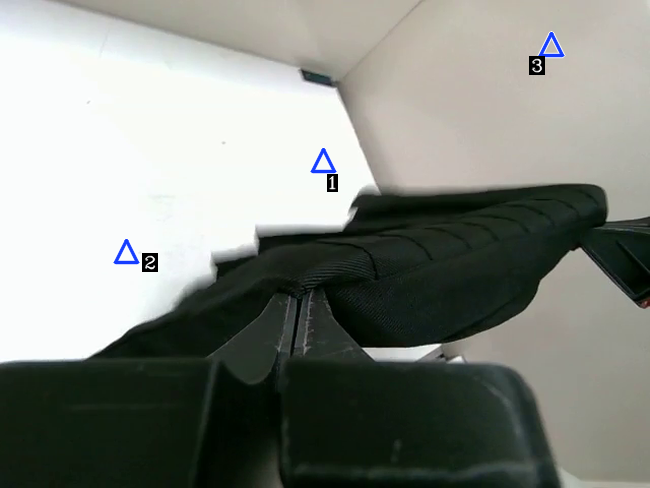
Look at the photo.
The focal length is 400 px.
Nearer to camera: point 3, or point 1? point 3
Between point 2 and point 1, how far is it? 18.4 inches
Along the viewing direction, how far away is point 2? 19.7 inches
